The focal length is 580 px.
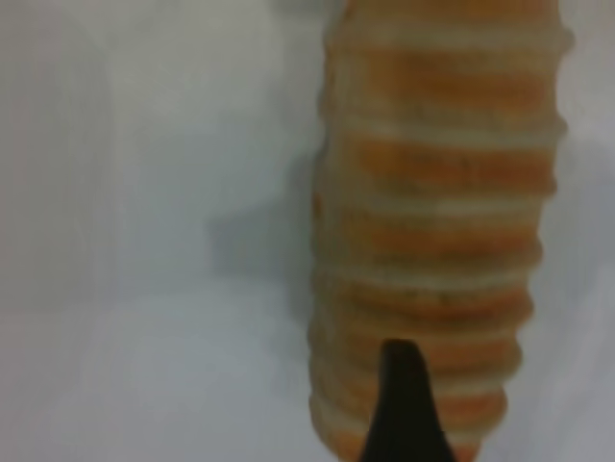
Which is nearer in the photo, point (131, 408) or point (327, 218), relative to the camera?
point (327, 218)

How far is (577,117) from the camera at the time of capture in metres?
0.188

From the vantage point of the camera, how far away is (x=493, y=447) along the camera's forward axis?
225mm

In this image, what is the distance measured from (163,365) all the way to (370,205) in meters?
0.098

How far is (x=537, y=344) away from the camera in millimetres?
213

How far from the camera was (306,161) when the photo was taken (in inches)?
7.24

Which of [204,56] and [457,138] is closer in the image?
[457,138]

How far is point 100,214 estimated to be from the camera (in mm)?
183

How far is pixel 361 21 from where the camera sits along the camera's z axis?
143 millimetres

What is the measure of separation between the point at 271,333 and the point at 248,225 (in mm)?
40

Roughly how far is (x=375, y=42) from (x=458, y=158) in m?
0.035

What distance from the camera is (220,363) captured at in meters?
0.203

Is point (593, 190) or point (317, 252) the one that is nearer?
point (317, 252)

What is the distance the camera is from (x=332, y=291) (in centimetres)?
16.0

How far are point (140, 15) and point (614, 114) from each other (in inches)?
5.87

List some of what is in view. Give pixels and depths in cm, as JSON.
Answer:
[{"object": "long bread", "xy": [437, 221], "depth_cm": 14.7}]

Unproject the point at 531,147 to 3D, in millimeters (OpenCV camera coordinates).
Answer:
(58, -22, 150)

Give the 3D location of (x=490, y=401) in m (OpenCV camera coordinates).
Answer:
(0.052, 0.046, 0.164)
